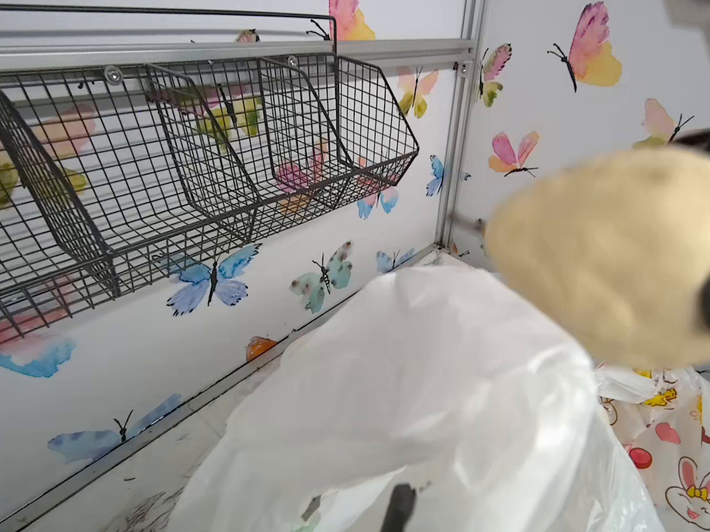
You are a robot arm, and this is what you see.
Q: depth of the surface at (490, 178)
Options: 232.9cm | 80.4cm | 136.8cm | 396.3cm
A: 80.4cm
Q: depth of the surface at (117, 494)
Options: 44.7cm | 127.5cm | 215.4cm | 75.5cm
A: 44.7cm
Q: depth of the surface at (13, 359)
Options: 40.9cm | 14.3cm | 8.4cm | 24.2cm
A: 40.9cm
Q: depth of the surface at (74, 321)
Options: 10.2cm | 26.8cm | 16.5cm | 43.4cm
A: 43.4cm
